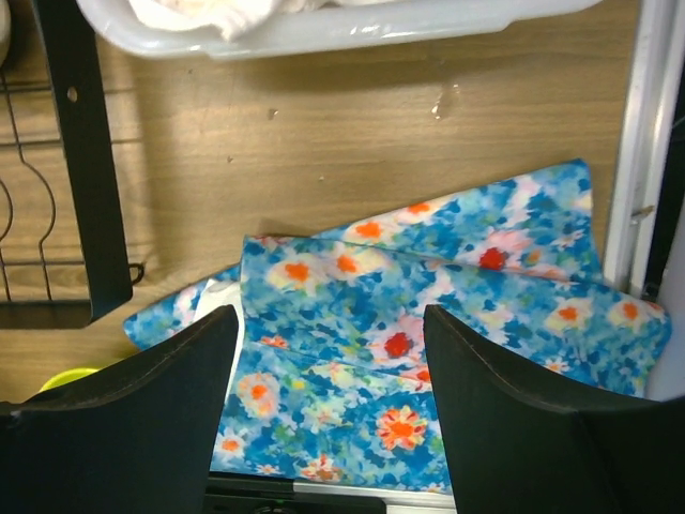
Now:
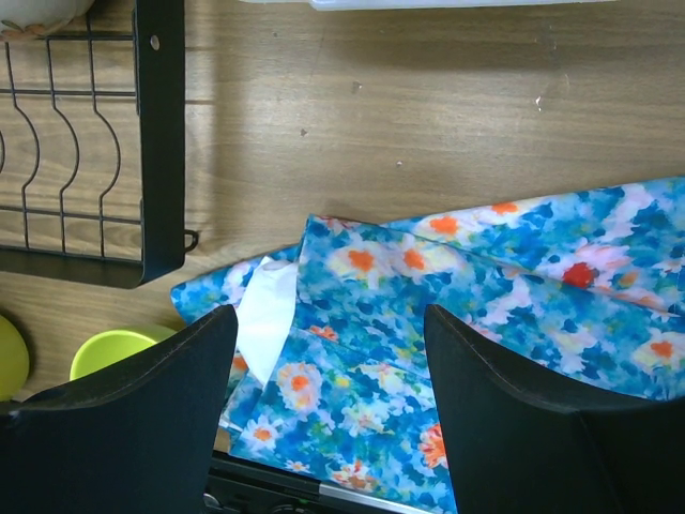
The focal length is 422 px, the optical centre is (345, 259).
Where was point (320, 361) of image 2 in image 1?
[275, 368]
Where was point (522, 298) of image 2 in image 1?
[445, 286]
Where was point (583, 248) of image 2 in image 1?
[492, 235]
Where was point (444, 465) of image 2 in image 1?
[401, 446]
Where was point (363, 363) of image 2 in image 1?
[314, 365]
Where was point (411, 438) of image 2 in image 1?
[368, 426]
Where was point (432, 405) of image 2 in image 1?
[383, 394]
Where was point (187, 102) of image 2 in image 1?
[114, 142]
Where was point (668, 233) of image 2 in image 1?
[557, 214]
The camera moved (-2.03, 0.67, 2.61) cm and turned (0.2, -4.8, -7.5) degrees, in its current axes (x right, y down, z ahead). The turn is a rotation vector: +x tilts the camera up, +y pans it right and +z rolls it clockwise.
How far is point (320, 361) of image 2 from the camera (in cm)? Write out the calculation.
Match in image 1: (275, 368)
Lens distortion: small
Without the rotation = (275, 368) rotated by (-0.2, 4.8, 7.5) degrees = (297, 361)
Shift in x = 297 - 320 = -23 px
Pixels from centre = 297 - 345 = -48 px
Depth = (focal length × move right - pixels from centre × move ahead) / shift = (422 × (-2.03) - (-48) × 2.61) / (-23) = (-856.66 - (-125.28)) / (-23) = -731.38 / (-23) = 31.8 cm
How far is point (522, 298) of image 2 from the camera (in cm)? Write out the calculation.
Match in image 1: (445, 286)
Lens distortion: small
Without the rotation = (445, 286) rotated by (-0.2, 4.8, 7.5) degrees = (478, 304)
Shift in x = 478 - 522 = -44 px
Pixels from centre = 478 - 345 = 133 px
Depth = (focal length × move right - pixels from centre × move ahead) / shift = (422 × (-2.03) - 133 × 2.61) / (-44) = (-856.66 - 347.13) / (-44) = -1203.79 / (-44) = 27.4 cm
